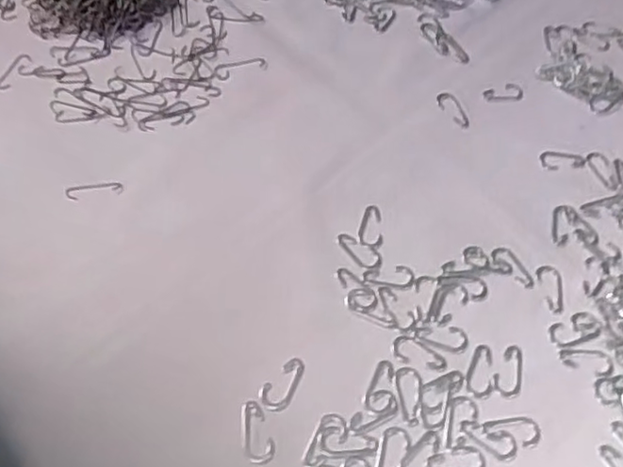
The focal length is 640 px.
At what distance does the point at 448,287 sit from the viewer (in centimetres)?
45.2

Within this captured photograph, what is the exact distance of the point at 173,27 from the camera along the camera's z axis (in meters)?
0.56

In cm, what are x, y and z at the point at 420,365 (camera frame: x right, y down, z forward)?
(7.1, 8.7, 42.0)

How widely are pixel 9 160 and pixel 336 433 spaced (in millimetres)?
310

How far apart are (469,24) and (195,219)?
32.2 centimetres

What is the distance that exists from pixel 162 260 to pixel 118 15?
23.8 centimetres

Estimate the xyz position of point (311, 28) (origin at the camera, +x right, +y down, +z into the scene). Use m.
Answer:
(0.000, -0.184, 0.578)

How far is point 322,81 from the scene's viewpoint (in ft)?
1.79

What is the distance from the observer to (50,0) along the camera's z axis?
55.5cm

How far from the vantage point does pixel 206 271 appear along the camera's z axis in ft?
1.46

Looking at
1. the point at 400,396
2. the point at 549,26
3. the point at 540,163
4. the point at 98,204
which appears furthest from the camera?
the point at 549,26

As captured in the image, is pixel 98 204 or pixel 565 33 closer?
pixel 98 204

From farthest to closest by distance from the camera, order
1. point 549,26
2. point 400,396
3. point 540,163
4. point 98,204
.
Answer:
1. point 549,26
2. point 540,163
3. point 98,204
4. point 400,396

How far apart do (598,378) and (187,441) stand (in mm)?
270

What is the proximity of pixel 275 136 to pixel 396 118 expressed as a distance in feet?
0.34

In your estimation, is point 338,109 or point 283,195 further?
point 338,109

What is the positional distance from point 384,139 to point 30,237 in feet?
0.91

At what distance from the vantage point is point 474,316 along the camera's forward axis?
443mm

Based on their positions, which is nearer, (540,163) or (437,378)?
(437,378)

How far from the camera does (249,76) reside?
1.775ft

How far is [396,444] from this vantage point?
395 mm

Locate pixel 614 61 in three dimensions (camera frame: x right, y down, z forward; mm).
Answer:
(277, -157, 588)

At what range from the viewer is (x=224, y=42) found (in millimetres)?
559
